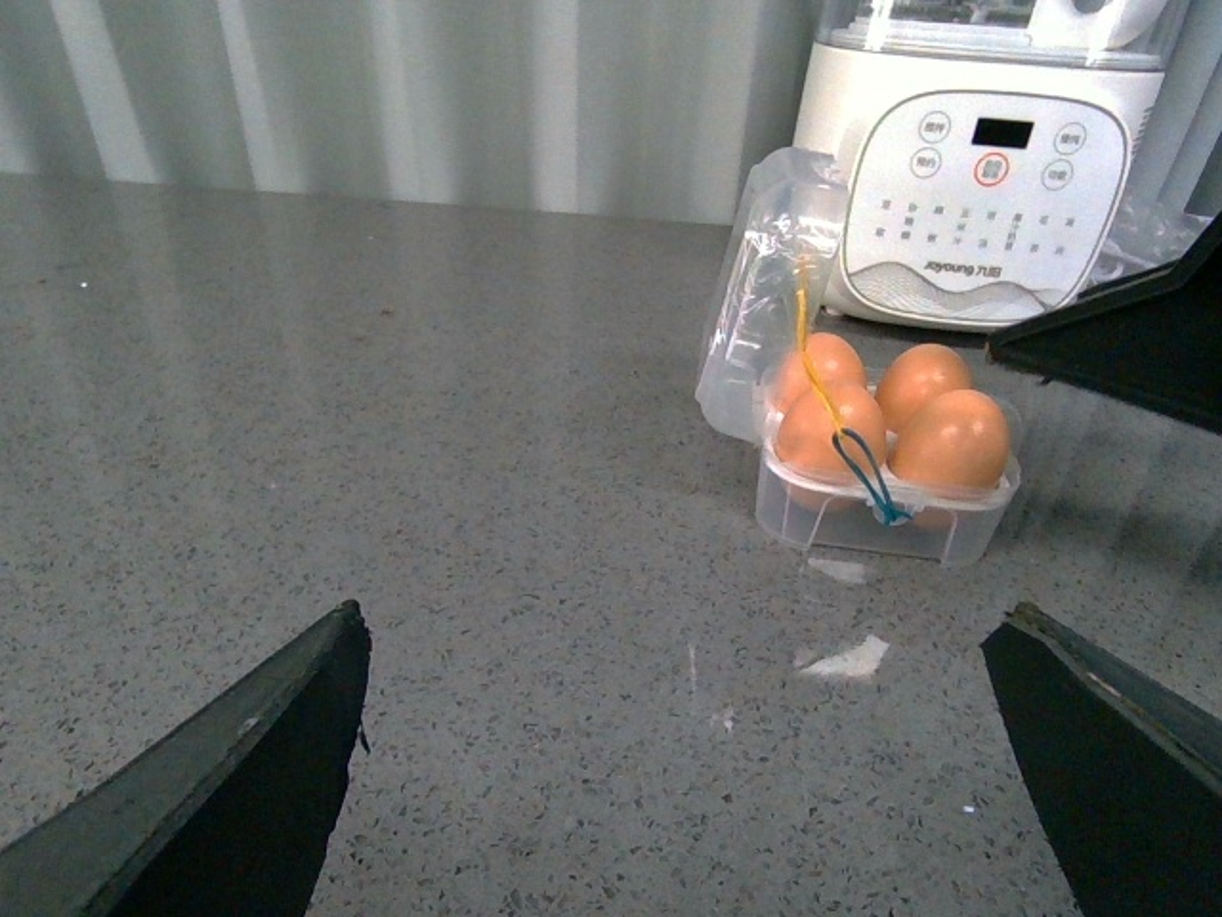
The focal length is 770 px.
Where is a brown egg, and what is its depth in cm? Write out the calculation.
Location: (951, 444)
Endpoints: (948, 392), (948, 486)
Size in the image = 486 - 392 = 94 px
True size ≈ 3.8 cm
Depth = focal length * true size / size in the image = 770 * 3.8 / 94 = 31.1 cm
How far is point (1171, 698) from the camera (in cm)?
8.0
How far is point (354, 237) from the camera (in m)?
0.67
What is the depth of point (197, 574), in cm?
28.4
